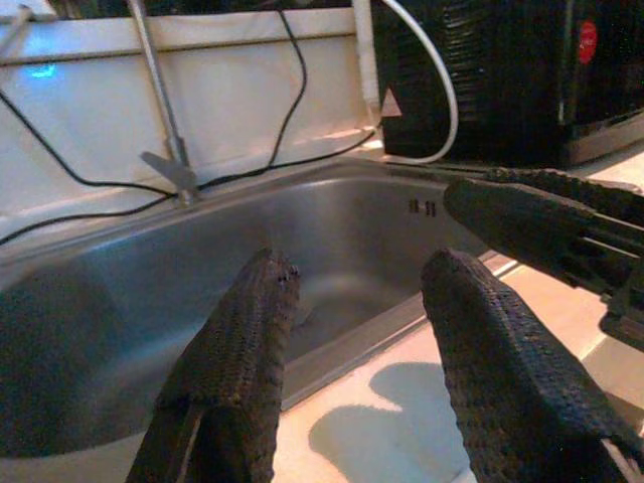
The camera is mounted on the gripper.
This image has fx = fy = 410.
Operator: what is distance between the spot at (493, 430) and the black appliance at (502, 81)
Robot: 46.7 centimeters
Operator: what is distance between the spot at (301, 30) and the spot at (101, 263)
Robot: 44.0 centimeters
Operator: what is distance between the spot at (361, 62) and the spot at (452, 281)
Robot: 60.1 centimeters
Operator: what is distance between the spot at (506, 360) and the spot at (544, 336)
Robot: 0.8 centimeters
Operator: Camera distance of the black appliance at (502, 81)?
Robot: 44.7 centimeters
